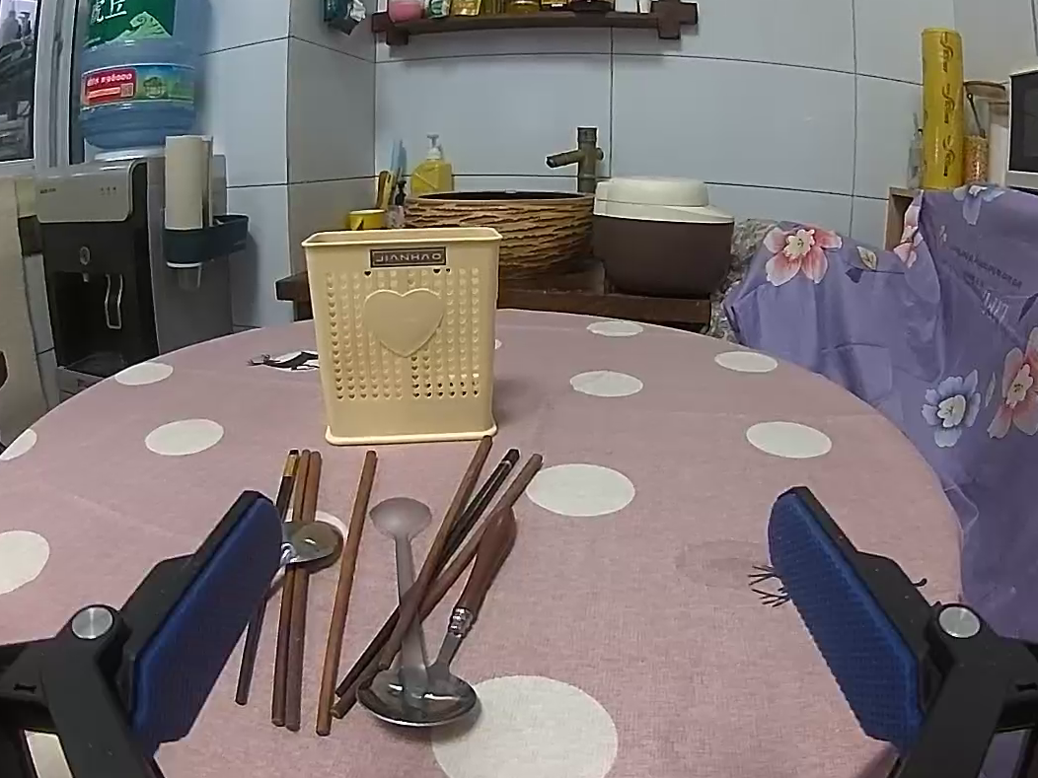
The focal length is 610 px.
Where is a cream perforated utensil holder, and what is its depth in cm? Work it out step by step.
Position in the image: (404, 305)
Edges: (316, 338), (494, 332)
Size in pixels = sqrt((494 - 316)**2 + (338 - 332)**2) = 178 px
Physical size ~ 13.1 cm
Depth = focal length * physical size / size in pixels = 610 * 13.1 / 178 = 44.9 cm
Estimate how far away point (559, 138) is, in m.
1.394
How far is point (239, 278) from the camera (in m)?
1.194
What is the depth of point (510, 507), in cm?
35.0
